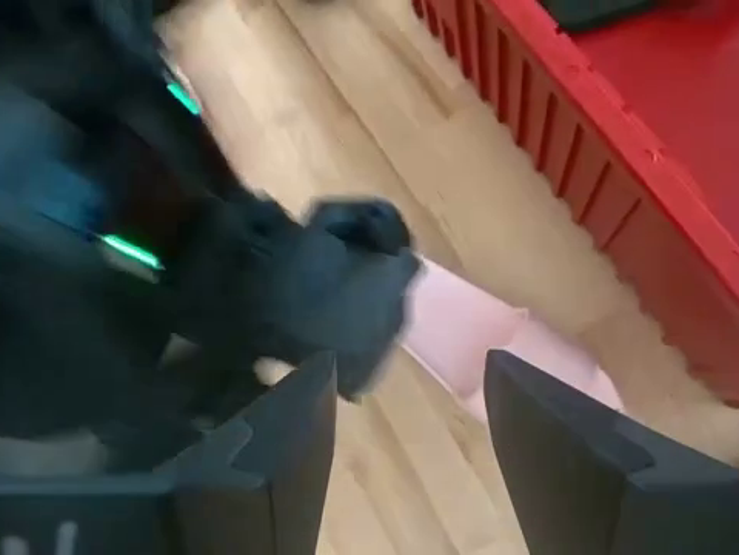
Find the depth of point (482, 57). Give it in inches. Tell me briefly.
From where the picture was taken, point (482, 57) is about 16.7 inches away.
Point (616, 378) or point (11, 315), which one's closer? Tell me briefly.
In the depth comparison of point (11, 315) and point (616, 378), the closer one is point (11, 315).
Find the distance between point (300, 410) and the camera. Give it in inches. Tell me briefly.
The camera sees point (300, 410) at a depth of 3.0 inches.
What distance is there between point (482, 57) and point (616, 378), in inches? Tell me briefly.
The actual distance between point (482, 57) and point (616, 378) is close to 11.7 inches.
Point (381, 261) and point (11, 315): distance, in inches? Tell me briefly.
The distance separating point (381, 261) and point (11, 315) is roughly 4.8 inches.
